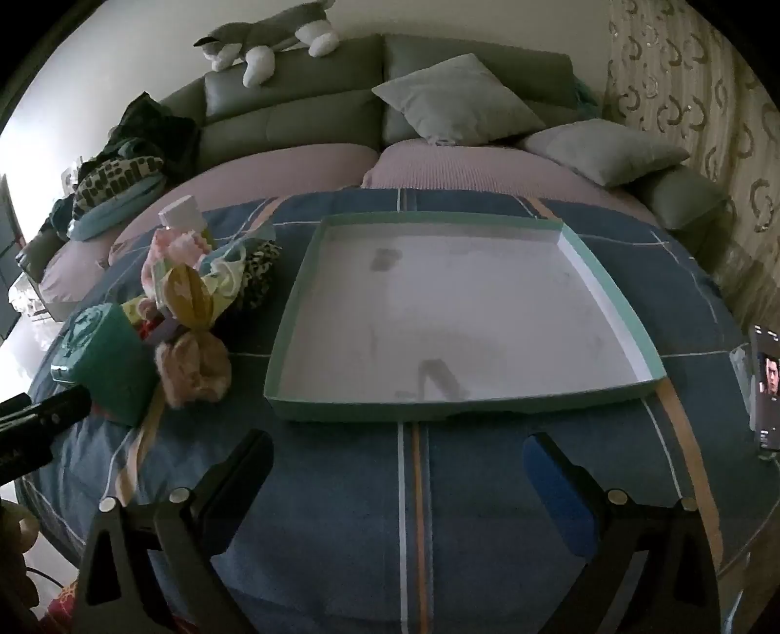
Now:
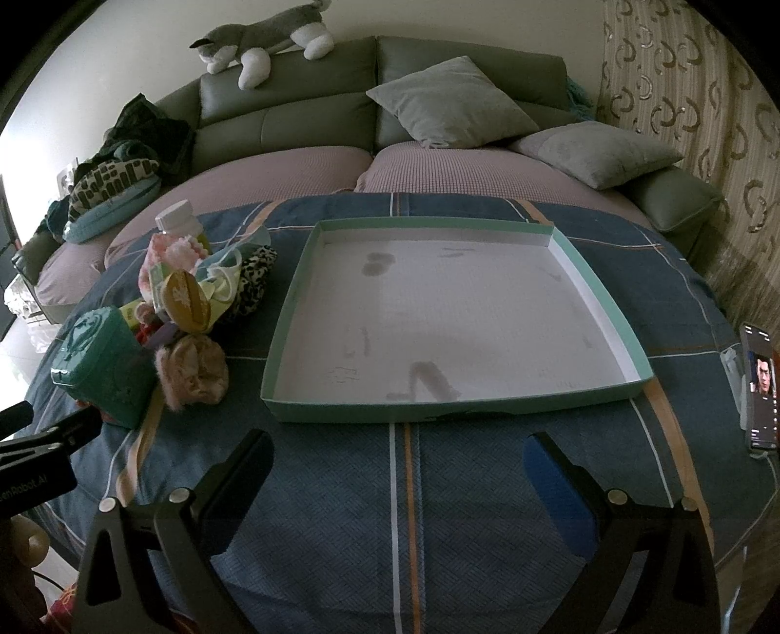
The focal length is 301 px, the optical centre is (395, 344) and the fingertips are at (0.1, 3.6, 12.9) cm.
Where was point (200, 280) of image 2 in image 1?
[203, 275]
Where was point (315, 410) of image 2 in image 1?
[321, 408]
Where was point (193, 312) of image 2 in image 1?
[195, 307]
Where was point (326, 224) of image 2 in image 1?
[333, 219]
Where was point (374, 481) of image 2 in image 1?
[381, 483]
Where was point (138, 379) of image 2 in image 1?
[139, 376]
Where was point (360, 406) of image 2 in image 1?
[367, 404]
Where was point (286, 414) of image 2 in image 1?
[291, 412]
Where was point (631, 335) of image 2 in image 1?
[643, 333]
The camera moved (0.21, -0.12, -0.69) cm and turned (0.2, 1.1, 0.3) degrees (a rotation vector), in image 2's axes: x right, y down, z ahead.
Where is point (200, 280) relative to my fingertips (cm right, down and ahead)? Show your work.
Match in image 1: (203, 275)
Lens distortion: too large to triangulate
Estimated depth: about 23.9 cm
Right of the camera: about -18.6 cm
Down from the camera: about -6.2 cm
Offset = (right, down, depth) - fingertips = (-18.6, -6.2, 23.9) - (0.1, 3.6, 12.9) = (-18.7, -9.8, 11.0) cm
If I closed now, would that point be between the fingertips? no
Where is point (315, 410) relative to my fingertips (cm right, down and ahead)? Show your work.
Match in image 1: (321, 408)
Lens distortion: small
With the camera's turn undone = (321, 408) rotated by (-0.2, -1.1, -0.3) degrees = (315, 410)
Parallax in x = 315 - 315 = 0 px, too small to triangulate
Estimated depth: about 17.5 cm
Right of the camera: about -4.8 cm
Down from the camera: about 4.0 cm
Offset = (right, down, depth) - fingertips = (-4.8, 4.0, 17.5) - (0.1, 3.6, 12.9) = (-4.9, 0.4, 4.6) cm
If I closed now, would that point be between the fingertips? no
